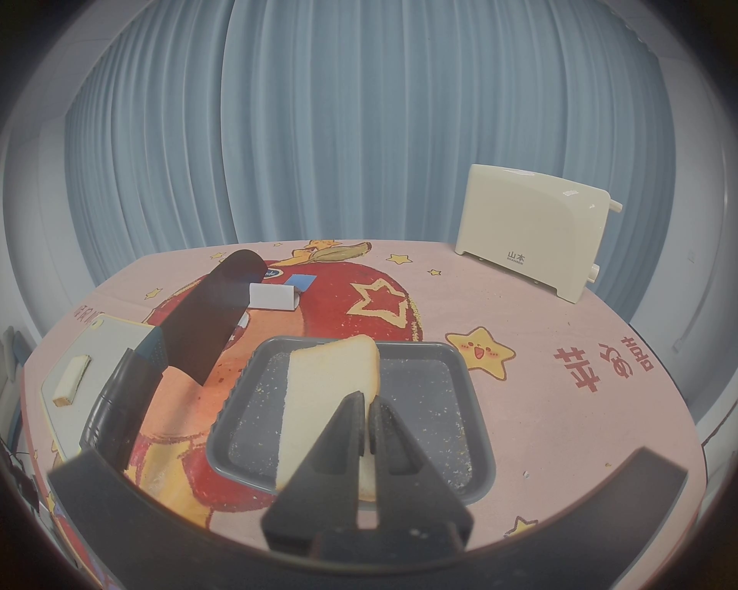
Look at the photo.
1. Find the distance between the spot at x=275, y=305 and the camera. Give it in millimeters.
201
2. Find the distance between the spot at x=314, y=253 and the camera. Give it in millimeters.
351
3. Find the distance between the spot at x=305, y=183 and the camera. Give it in millimeters.
785
4. Find the distance between the spot at x=273, y=347 and the camera. Give it in millimeters.
148
